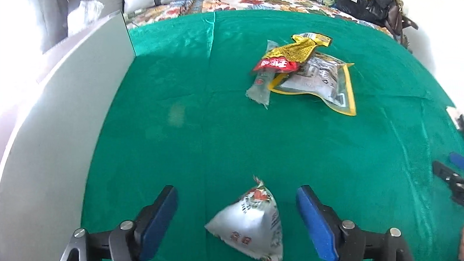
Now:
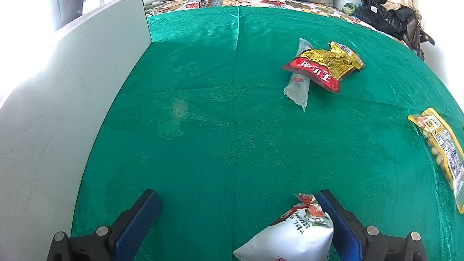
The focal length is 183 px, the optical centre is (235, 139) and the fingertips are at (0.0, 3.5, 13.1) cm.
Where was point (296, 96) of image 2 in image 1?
[258, 96]
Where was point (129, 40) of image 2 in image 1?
[115, 59]
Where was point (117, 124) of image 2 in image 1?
[112, 133]
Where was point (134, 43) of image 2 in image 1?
[119, 60]
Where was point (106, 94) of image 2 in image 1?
[100, 108]
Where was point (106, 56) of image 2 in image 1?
[97, 76]
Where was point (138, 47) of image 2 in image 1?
[123, 64]
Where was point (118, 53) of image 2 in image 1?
[107, 72]
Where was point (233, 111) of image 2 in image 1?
[205, 114]
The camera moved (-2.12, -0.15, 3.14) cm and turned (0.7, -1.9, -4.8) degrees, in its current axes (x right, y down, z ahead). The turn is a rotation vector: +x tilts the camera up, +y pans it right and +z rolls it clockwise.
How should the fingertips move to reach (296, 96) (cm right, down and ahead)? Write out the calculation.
In image 1: (258, 96)
Lens distortion: too large to triangulate
Depth by eye ~ 15.5 cm
Right of the camera ~ 5.5 cm
Down from the camera ~ -3.9 cm
Offset = (right, down, depth) - fingertips = (5.5, -3.9, 15.5) - (0.0, 3.5, 13.1) = (5.5, -7.4, 2.4) cm
If I closed now, would that point be between the fingertips? no
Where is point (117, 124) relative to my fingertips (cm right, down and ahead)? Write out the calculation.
In image 1: (112, 133)
Lens distortion: too large to triangulate
Depth by eye ~ 15.0 cm
Right of the camera ~ -11.5 cm
Down from the camera ~ -1.5 cm
Offset = (right, down, depth) - fingertips = (-11.5, -1.5, 15.0) - (0.0, 3.5, 13.1) = (-11.5, -5.0, 1.9) cm
If I closed now, would that point be between the fingertips? no
